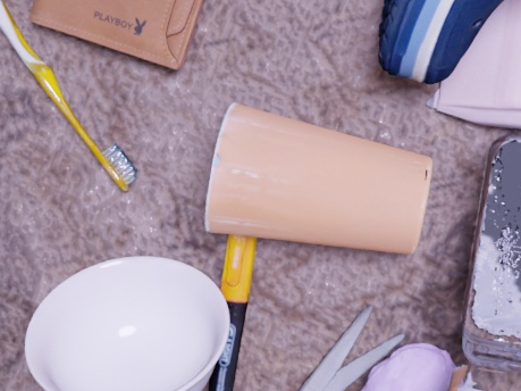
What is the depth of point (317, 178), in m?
0.573
